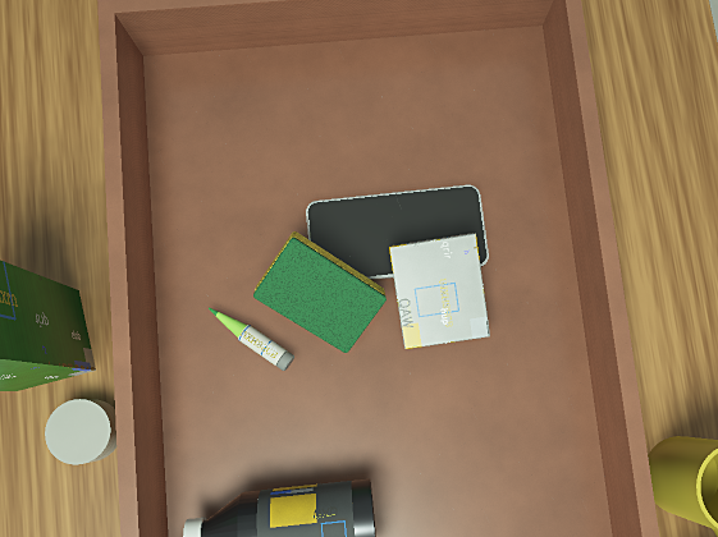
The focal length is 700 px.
Q1. So how far away from us is the sponge at (x=320, y=293) in this picture? Roughly is fine.
A1. 572 millimeters.

Q2. Camera-to-spot at pixel (x=371, y=324) range? Roughly is fine.
A2. 614 millimeters.

Q3. Find the distance between the marker at (x=257, y=342) and the camera. Roughly is fine.
A3. 597 millimeters.

Q4. What depth would a depth sensor at the camera report for the spot at pixel (x=453, y=375)? Roughly is fine.
A4. 604 millimeters.

Q5. Depth reading at the spot at pixel (x=256, y=200)? Roughly is fine.
A5. 638 millimeters.

Q6. Depth check: is the spot at pixel (x=133, y=477) in front of the spot at pixel (x=298, y=221) from the camera's point of view? Answer yes or no.
A6. Yes.

